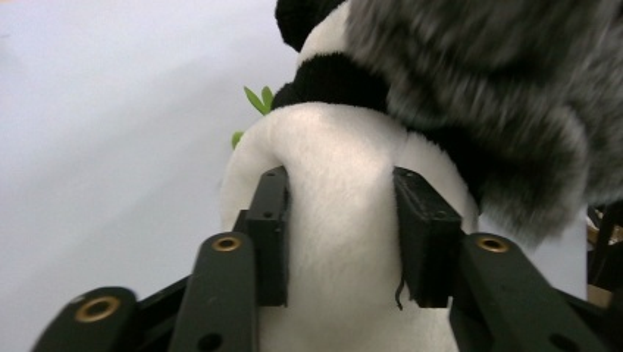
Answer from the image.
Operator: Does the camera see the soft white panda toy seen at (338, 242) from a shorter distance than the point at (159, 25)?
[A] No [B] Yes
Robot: [B]
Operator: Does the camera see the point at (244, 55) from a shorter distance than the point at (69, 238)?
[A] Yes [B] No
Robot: [B]
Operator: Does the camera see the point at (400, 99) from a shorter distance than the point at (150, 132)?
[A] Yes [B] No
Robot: [A]
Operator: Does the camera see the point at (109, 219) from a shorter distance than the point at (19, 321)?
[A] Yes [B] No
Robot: [B]
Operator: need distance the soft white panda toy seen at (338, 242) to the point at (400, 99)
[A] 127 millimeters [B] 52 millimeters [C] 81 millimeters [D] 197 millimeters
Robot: [B]
